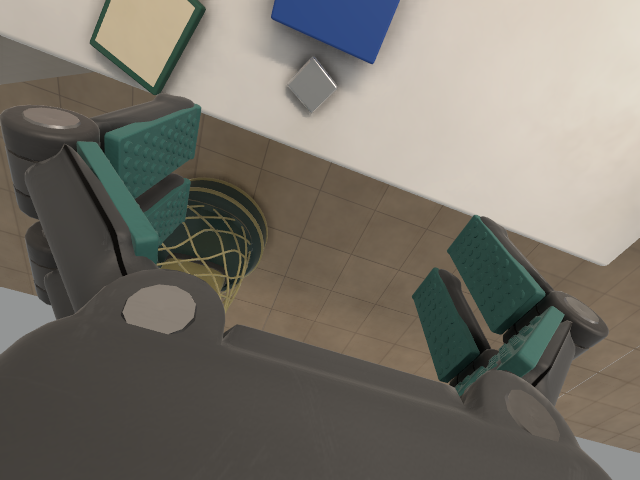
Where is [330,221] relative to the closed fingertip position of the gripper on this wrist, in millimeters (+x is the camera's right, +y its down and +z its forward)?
(53, -88, 1461)

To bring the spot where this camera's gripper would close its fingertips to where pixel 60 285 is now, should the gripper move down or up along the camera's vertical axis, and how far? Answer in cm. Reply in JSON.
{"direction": "down", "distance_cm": 2.1}

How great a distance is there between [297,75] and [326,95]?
0.148 ft

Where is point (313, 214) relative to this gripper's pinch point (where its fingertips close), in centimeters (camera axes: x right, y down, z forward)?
(-3.6, -12.3, 144.1)

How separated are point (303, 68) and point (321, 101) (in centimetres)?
4.6

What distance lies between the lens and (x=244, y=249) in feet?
4.725

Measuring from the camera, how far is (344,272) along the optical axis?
1777 millimetres

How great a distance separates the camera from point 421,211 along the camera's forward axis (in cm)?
153.5

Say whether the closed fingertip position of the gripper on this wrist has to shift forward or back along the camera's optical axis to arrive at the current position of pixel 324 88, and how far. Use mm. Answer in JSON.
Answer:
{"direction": "forward", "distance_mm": 273}

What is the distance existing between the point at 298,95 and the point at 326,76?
1.73 inches

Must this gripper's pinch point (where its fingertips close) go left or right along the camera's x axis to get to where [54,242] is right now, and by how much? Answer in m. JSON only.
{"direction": "left", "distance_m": 0.046}

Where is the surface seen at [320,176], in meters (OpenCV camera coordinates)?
(0.002, -0.306, 1.453)

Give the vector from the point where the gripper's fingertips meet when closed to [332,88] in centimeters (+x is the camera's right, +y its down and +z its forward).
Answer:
(1.5, -19.2, 27.3)

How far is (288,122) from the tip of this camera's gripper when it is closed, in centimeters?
35.3

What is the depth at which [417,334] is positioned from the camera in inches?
80.81

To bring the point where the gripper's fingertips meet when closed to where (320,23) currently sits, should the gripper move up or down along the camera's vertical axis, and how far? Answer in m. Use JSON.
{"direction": "up", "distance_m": 0.236}

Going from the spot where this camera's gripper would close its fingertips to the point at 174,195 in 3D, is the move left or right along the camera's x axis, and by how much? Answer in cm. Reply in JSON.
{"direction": "left", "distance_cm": 5.6}

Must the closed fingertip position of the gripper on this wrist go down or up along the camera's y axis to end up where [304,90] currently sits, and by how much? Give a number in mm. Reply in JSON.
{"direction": "up", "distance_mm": 191}

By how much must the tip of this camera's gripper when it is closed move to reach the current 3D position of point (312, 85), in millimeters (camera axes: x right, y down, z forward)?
(-12, -195, 272)

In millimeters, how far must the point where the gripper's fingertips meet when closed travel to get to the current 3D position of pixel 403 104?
361
